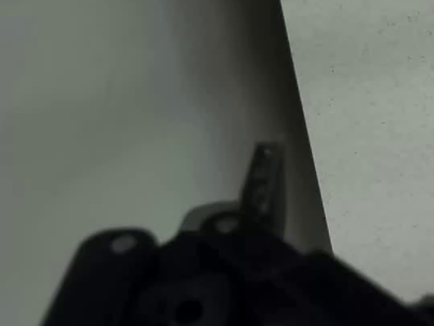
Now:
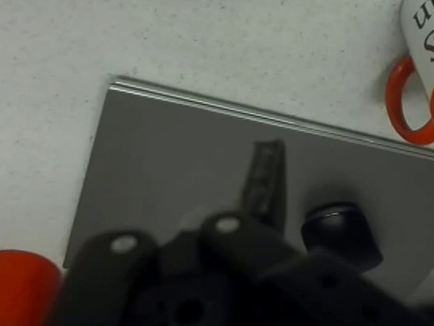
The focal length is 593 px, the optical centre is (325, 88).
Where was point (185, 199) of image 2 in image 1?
out of view
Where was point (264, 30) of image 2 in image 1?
out of view
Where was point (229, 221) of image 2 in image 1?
on the gripper
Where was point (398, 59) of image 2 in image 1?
out of view
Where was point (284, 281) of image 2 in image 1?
on the gripper
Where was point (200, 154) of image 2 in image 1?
out of view
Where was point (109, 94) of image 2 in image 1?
out of view
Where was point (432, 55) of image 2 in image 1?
out of view
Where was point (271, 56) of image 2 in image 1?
out of view
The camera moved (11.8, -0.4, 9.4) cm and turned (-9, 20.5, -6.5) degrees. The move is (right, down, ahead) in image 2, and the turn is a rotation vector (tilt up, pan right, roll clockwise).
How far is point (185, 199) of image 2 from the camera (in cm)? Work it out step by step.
Match in image 1: out of view, so can't triangulate
Depth ~ 52.3 cm
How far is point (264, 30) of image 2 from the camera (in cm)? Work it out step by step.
Match in image 1: out of view, so can't triangulate
Depth ~ 43.6 cm
